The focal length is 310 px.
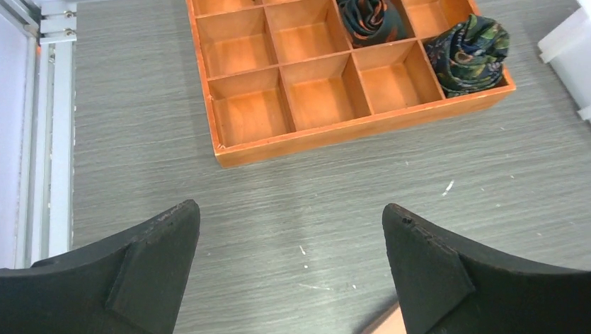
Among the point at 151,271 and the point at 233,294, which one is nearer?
the point at 151,271

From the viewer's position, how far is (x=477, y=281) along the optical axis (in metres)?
0.071

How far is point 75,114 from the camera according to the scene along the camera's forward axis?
0.364 metres

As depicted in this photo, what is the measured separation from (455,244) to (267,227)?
262 millimetres

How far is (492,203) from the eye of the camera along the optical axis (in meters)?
0.356

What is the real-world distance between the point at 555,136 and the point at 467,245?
1.345 feet

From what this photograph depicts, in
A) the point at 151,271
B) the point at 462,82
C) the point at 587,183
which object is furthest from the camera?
the point at 587,183

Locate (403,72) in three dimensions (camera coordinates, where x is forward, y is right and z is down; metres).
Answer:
(0.392, 0.138, -0.121)

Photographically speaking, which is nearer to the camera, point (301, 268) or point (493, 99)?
point (301, 268)

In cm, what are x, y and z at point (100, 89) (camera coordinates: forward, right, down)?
(37.4, -24.1, -9.5)

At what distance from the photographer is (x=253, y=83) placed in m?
0.358

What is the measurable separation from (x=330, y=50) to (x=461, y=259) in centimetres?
36.4

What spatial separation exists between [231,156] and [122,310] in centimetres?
24.3

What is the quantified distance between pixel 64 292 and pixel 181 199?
0.958 feet

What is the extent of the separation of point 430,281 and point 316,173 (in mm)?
263

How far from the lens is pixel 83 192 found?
0.338 metres

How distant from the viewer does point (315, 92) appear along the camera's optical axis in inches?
15.02

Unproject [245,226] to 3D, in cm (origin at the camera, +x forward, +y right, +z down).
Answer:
(33.6, -5.5, 6.5)

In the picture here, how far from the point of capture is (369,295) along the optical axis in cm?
32.2

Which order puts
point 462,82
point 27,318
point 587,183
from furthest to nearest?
point 587,183, point 462,82, point 27,318

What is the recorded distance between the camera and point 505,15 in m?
0.434

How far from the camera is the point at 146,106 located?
14.58 inches

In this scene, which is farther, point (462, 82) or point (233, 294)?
point (462, 82)
